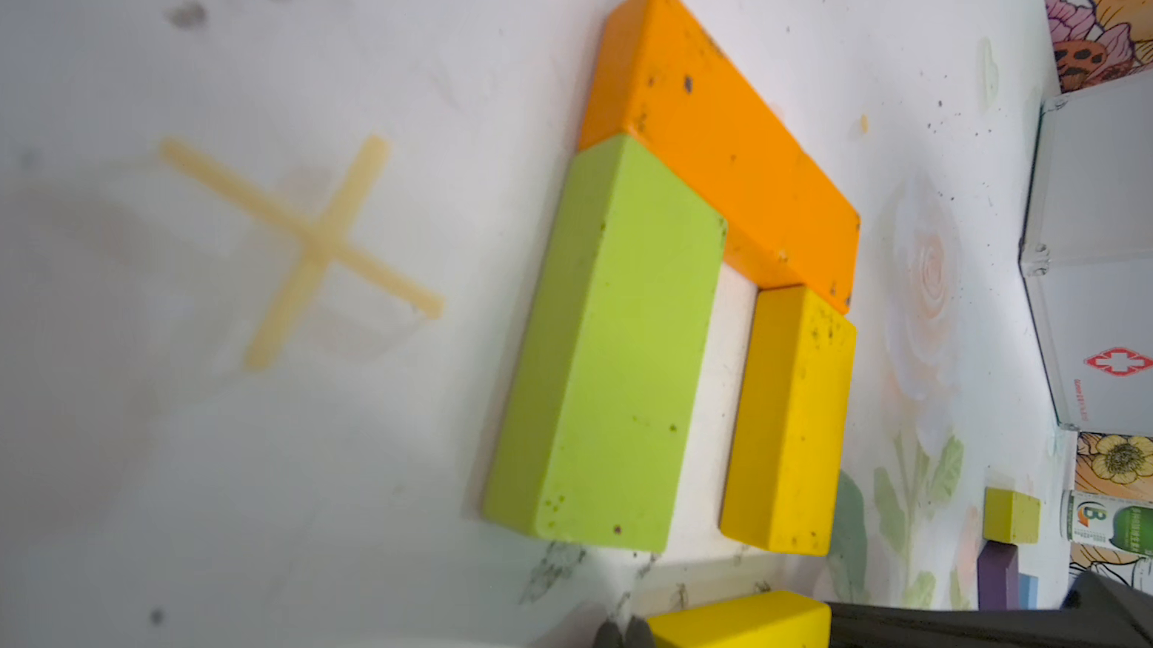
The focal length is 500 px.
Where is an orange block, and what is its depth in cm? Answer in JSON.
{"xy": [671, 93], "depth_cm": 8.7}
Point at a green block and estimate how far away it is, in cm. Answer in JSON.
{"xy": [587, 463], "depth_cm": 7.6}
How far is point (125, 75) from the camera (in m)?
0.051
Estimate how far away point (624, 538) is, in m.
0.082
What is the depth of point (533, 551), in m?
0.085
